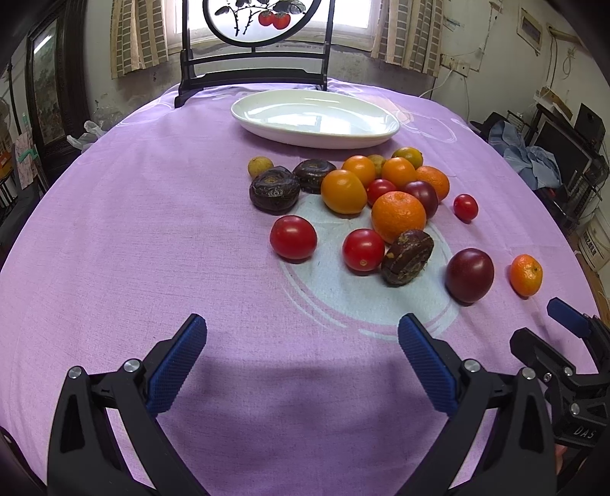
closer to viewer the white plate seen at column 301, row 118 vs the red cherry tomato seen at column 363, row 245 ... red cherry tomato
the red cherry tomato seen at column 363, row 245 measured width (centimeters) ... 2.9
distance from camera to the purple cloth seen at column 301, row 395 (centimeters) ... 10.9
